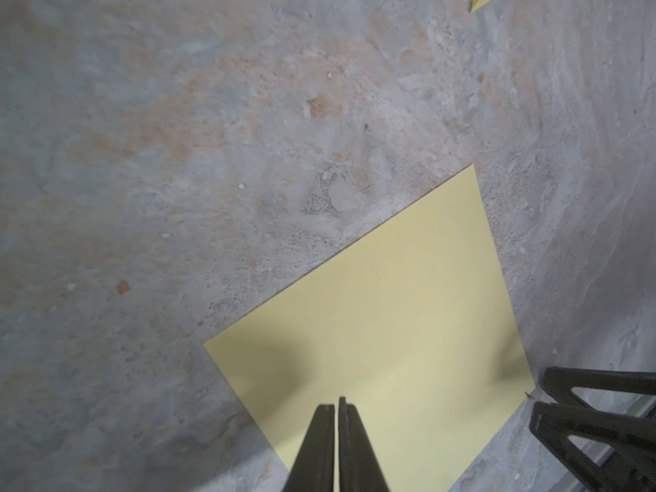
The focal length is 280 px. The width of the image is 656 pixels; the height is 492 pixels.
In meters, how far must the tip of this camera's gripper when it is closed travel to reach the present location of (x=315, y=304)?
0.036

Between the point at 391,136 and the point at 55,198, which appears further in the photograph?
the point at 391,136

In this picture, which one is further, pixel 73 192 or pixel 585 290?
pixel 585 290

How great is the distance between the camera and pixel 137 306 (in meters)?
0.082

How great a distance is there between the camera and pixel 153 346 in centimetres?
8.4

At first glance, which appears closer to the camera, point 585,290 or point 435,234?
point 435,234

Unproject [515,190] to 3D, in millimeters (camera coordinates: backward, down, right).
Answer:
(-147, -28, 103)

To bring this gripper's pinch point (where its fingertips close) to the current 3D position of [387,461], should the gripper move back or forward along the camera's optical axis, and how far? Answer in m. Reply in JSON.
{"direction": "forward", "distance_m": 0.030}

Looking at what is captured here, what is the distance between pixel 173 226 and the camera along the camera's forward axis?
0.085m

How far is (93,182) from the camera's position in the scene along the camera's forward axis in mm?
77

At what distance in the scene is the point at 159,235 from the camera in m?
0.083

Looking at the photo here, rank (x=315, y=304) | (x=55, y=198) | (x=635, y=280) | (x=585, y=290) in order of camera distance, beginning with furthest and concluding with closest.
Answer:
1. (x=635, y=280)
2. (x=585, y=290)
3. (x=315, y=304)
4. (x=55, y=198)

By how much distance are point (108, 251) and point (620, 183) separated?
303 mm

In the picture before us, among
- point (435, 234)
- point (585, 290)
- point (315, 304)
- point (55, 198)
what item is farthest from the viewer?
point (585, 290)

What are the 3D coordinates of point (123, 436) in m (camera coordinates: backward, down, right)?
(-0.083, 0.054, -0.061)

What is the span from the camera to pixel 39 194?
0.239 ft

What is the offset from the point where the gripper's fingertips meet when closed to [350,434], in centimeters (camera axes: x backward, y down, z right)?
(1.9, -0.5, 0.2)

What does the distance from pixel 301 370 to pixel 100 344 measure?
62 millimetres

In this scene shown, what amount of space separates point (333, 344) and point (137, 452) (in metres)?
0.069

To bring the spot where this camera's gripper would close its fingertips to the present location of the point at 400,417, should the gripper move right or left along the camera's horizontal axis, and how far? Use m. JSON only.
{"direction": "right", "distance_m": 0.030}

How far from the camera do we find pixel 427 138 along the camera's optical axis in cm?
12.0

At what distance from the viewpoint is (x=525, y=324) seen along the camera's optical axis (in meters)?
0.159

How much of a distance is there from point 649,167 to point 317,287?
0.954 feet

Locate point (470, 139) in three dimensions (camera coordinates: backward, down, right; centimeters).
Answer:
(-13.0, -4.7, 6.9)

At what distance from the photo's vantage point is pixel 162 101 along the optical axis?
82mm

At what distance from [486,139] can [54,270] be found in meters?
0.171
